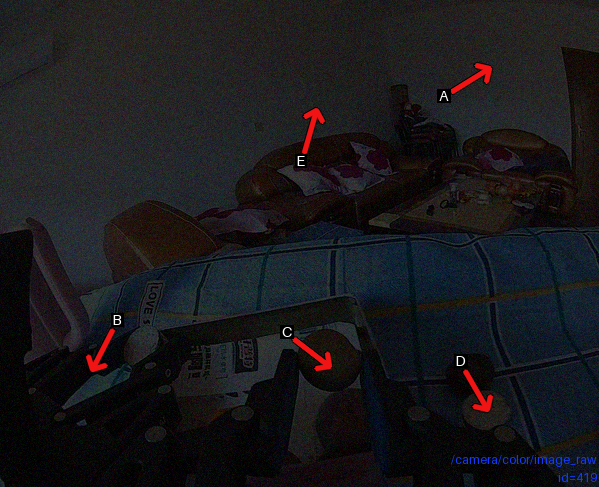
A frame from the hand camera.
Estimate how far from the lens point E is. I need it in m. 2.950 m.
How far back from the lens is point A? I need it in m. 2.701 m.
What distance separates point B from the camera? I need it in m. 0.138 m.
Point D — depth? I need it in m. 0.126 m.
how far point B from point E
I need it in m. 3.216 m.
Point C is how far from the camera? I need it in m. 0.102 m.
